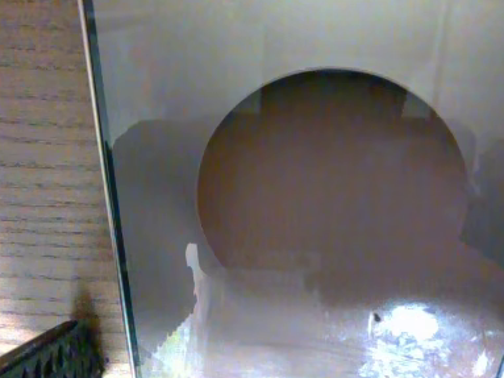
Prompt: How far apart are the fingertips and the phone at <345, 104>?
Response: 5.5 centimeters

